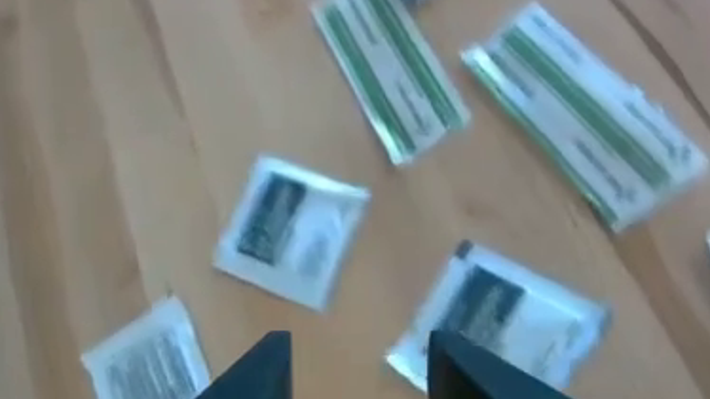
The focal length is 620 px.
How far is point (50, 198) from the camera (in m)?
0.322
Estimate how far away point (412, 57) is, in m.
0.250
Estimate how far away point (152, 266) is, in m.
0.280
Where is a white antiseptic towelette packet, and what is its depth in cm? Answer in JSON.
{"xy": [519, 316], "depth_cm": 20.6}
